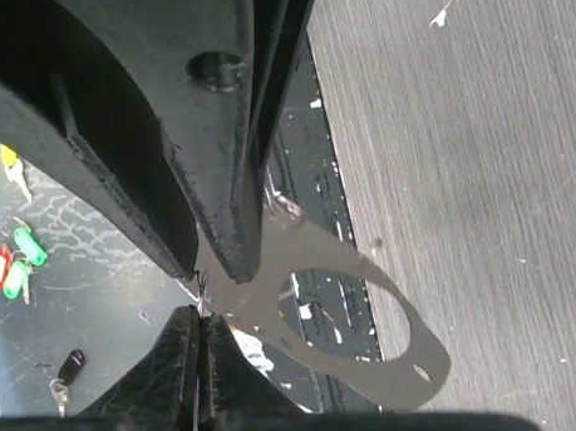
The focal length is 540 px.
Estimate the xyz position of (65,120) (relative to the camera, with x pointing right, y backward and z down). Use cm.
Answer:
(-3.7, -8.7, -1.6)

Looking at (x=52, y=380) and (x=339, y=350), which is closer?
(x=339, y=350)

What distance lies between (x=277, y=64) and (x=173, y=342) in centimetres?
6.6

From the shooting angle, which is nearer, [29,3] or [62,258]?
[29,3]

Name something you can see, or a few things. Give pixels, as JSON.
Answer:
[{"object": "keyring", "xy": [407, 357]}]

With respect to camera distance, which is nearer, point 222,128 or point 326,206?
point 222,128

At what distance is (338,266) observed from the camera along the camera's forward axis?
467 millimetres

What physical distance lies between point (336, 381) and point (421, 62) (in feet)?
0.881

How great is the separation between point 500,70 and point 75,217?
0.408 metres

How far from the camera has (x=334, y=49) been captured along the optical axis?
45.9cm

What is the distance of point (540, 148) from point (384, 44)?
0.454 feet

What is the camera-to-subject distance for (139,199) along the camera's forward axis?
111 mm

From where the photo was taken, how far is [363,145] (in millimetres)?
456

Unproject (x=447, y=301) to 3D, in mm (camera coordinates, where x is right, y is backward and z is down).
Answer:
(122, -441, 68)

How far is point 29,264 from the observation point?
0.569m

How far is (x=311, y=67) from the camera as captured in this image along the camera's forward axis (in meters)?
0.466

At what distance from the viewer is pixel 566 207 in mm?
414

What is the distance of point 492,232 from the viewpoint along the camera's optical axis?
42.9 cm
